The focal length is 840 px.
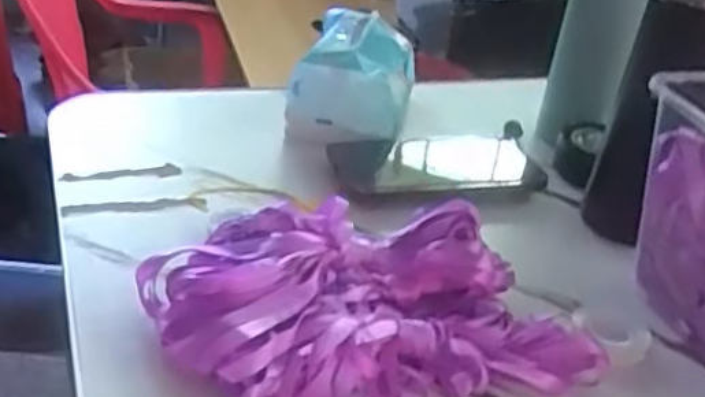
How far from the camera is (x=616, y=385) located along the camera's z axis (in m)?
0.51

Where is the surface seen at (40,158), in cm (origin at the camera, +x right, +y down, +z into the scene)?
(-38.0, -4.9, 100.9)

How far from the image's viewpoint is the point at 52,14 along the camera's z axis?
1.52 m

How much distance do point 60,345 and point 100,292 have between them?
0.48 m

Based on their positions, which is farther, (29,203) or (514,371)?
(29,203)

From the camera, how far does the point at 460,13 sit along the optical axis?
50.19 inches

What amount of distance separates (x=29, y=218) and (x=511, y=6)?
29.57 inches

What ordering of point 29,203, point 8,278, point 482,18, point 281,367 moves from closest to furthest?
point 281,367 → point 8,278 → point 29,203 → point 482,18

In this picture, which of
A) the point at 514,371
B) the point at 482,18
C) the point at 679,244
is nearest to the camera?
the point at 514,371

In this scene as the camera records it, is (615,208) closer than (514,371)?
No

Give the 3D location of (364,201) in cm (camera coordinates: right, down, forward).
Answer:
(0.9, 0.3, 65.1)

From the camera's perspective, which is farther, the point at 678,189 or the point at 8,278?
the point at 8,278

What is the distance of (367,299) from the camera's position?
0.51 metres

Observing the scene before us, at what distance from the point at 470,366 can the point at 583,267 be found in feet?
0.51

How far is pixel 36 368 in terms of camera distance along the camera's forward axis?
141.3cm

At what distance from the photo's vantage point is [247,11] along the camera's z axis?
1639 mm

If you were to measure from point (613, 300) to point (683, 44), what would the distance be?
18.0 centimetres

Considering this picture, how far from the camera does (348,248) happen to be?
527mm

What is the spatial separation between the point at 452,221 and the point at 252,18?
3.948 ft

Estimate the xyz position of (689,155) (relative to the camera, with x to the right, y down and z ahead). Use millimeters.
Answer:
(213, -27, 548)

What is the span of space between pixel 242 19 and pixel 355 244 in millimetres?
1202

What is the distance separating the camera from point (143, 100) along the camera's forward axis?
2.486ft

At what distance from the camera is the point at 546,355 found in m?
0.49
